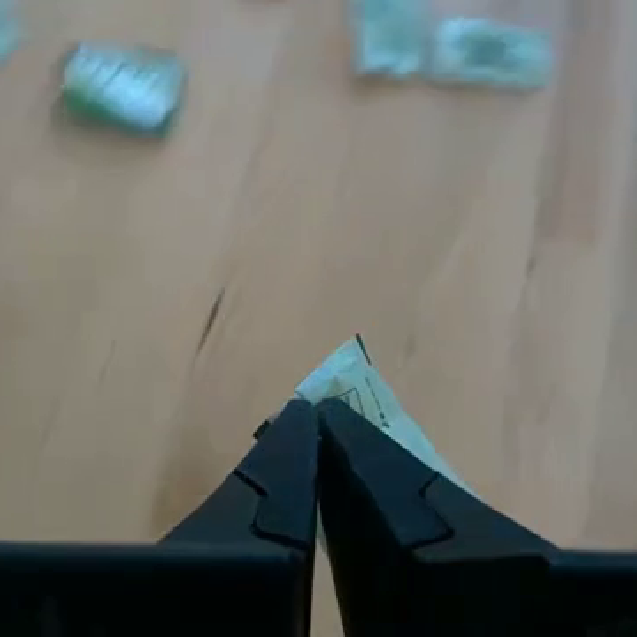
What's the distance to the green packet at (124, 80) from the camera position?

25.7 centimetres.

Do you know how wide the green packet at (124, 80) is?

5.3 centimetres.

